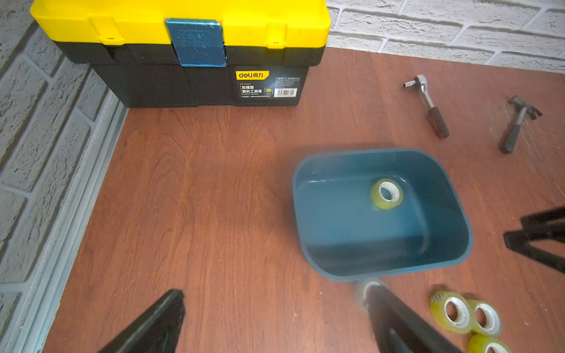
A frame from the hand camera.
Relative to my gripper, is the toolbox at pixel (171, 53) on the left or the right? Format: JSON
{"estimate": "left"}
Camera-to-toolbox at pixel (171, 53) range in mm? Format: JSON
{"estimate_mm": 275}
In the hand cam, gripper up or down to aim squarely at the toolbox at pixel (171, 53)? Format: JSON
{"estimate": "up"}
